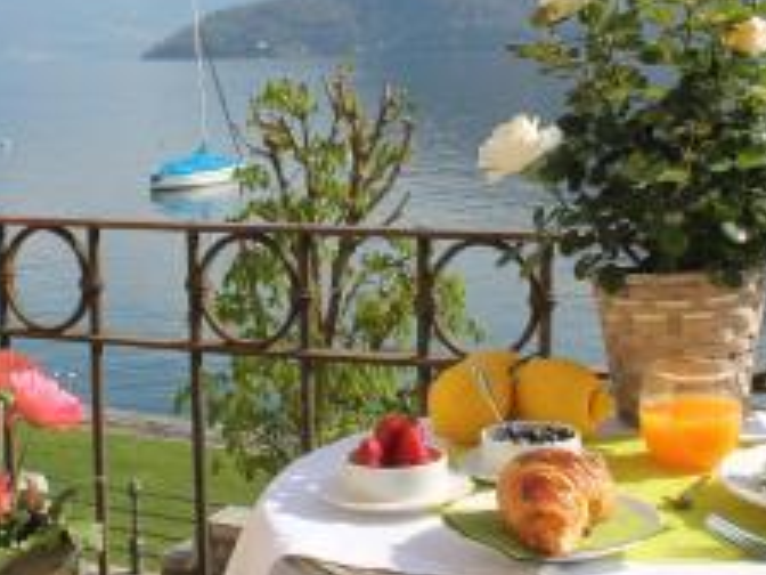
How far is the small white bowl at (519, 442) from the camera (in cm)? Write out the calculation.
Edges: (473, 475), (580, 434)
True size: about 14.6 cm
Size in the image = sqrt((580 - 473)^2 + (475 - 434)^2) = 115 px
Focal length: about 1400 px
Distance = focal length * true size / size in the image = 1400 * 14.6 / 115 = 177.7 cm
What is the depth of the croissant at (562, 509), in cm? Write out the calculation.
Edges: (495, 496), (613, 496)
True size: about 12.8 cm
Size in the image = 613 - 495 = 118 px
Distance = focal length * true size / size in the image = 1400 * 12.8 / 118 = 151.9 cm
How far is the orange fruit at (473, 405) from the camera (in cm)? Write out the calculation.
Edges: (473, 352), (473, 445)
True size: about 13.1 cm
Size in the image = 445 - 352 = 93 px
Distance = focal length * true size / size in the image = 1400 * 13.1 / 93 = 197.2 cm
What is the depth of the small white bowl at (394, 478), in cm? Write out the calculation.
Edges: (336, 483), (451, 478)
True size: about 13.9 cm
Size in the image = sqrt((451 - 336)^2 + (483 - 478)^2) = 115 px
Distance = focal length * true size / size in the image = 1400 * 13.9 / 115 = 169.2 cm
